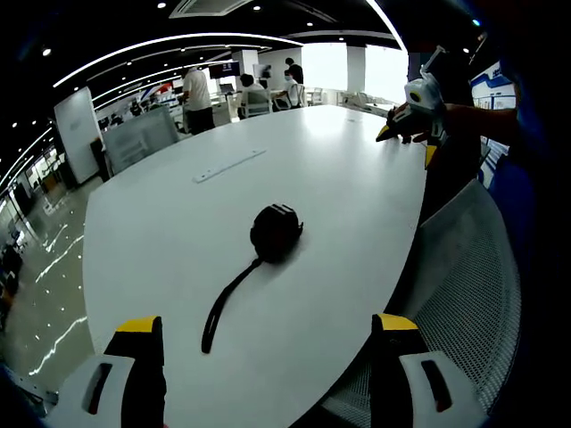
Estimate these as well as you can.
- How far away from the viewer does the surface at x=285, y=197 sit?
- 44.7 cm.
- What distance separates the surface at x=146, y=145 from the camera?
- 85.7 cm.
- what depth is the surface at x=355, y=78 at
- 344.0 cm.
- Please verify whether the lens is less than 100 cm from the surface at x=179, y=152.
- Yes.
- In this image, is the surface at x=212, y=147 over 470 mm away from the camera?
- Yes.
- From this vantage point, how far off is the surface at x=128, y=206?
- 48.5 cm.
